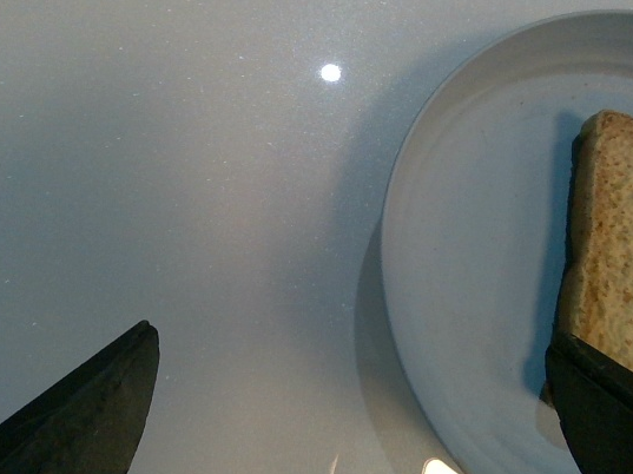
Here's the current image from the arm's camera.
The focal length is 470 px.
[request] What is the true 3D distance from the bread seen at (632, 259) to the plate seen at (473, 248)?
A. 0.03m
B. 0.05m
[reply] B
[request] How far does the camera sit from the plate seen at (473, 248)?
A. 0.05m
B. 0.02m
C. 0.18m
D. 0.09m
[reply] C
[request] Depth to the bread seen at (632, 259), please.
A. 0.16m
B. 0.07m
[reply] A
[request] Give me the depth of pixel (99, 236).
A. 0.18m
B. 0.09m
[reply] A
